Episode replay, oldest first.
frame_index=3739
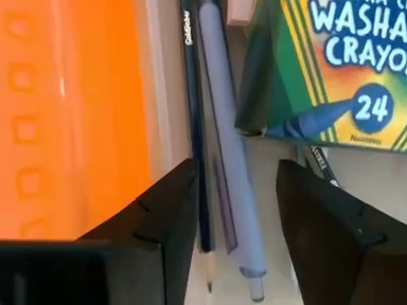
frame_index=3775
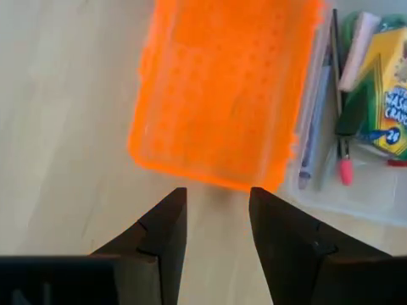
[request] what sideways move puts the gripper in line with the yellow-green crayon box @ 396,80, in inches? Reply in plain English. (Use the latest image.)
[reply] The off-center distance of the yellow-green crayon box @ 396,80 from the gripper centerline is 6.6 in to the right.
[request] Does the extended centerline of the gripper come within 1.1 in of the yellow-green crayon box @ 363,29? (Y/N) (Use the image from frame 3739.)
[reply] N.
